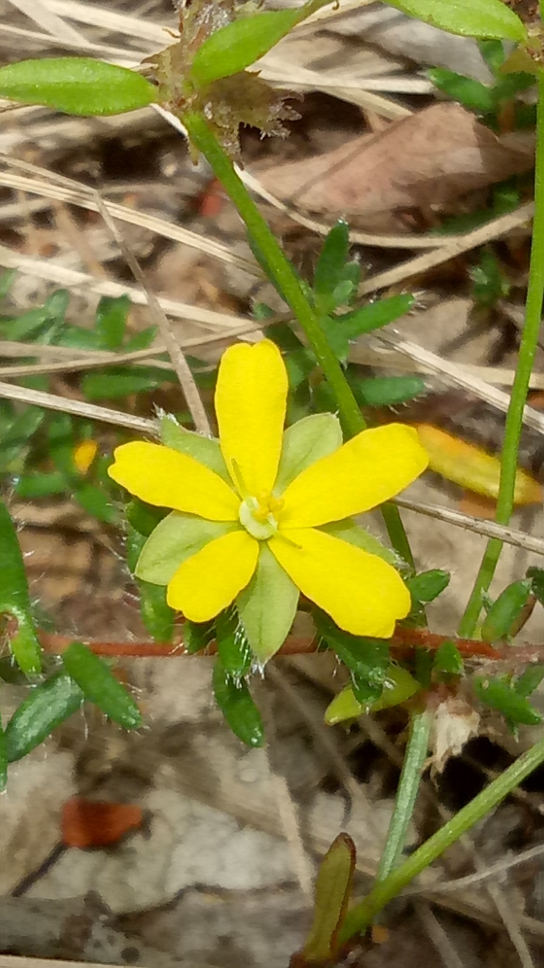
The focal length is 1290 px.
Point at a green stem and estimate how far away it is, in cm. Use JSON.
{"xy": [293, 298], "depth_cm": 7.2}
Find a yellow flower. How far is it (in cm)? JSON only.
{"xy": [272, 508], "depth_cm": 6.8}
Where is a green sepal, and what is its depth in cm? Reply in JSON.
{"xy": [268, 606], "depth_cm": 6.9}
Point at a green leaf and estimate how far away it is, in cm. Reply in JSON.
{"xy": [330, 900], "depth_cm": 7.6}
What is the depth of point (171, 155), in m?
0.100
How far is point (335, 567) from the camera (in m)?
0.068
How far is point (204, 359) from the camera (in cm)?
9.4
